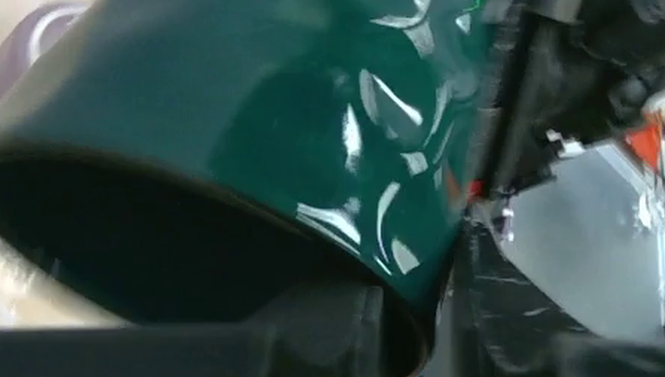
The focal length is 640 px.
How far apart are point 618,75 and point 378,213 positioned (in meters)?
0.221

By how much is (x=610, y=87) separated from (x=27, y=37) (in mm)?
307

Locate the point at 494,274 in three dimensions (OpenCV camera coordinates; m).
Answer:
(0.025, 0.013, 0.097)

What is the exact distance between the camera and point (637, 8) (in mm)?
242

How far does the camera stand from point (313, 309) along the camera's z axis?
0.086m

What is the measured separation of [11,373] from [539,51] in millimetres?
214

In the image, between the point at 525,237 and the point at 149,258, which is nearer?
the point at 149,258

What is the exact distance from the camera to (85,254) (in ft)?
0.475

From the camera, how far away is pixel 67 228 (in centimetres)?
14.1

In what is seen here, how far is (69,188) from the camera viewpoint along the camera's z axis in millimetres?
140

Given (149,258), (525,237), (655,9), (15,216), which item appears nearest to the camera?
(15,216)

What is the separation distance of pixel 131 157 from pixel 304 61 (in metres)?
0.029

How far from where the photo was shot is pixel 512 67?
0.224m

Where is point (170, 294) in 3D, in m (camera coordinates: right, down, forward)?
(-0.036, 0.024, 0.155)

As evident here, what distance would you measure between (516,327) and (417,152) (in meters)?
0.039

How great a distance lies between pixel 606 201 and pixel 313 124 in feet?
3.019

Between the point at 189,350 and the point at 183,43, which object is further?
the point at 183,43

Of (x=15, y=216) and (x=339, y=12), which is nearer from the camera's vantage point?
(x=339, y=12)

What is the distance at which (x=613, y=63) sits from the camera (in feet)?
0.871

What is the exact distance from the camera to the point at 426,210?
0.106 m

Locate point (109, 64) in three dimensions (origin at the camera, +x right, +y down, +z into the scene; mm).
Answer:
(-33, -19, 100)

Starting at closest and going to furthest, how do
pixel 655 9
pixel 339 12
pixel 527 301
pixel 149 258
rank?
1. pixel 527 301
2. pixel 339 12
3. pixel 149 258
4. pixel 655 9

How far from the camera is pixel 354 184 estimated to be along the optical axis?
0.323 feet
